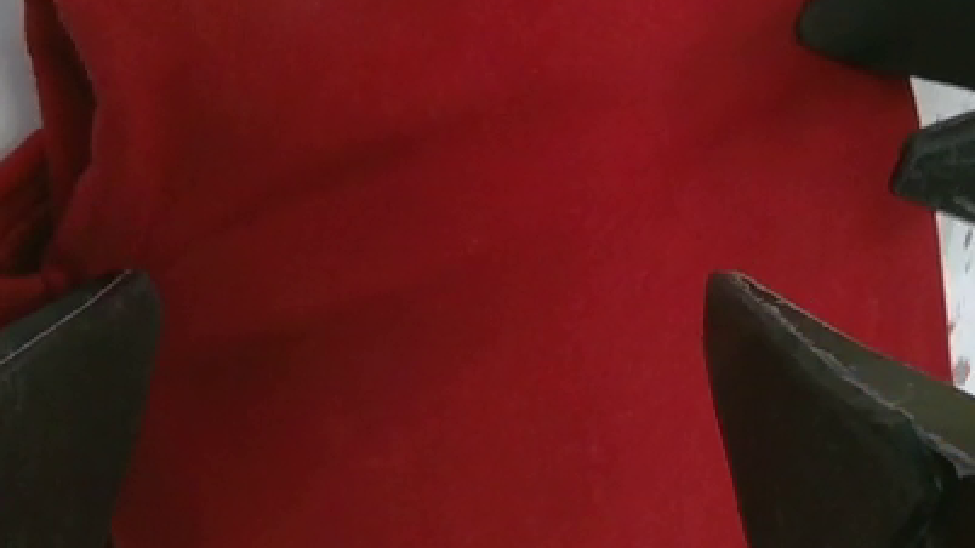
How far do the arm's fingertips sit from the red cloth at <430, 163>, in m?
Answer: Approximately 0.039 m
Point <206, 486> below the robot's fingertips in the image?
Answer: Yes
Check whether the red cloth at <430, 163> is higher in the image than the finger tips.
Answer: Yes
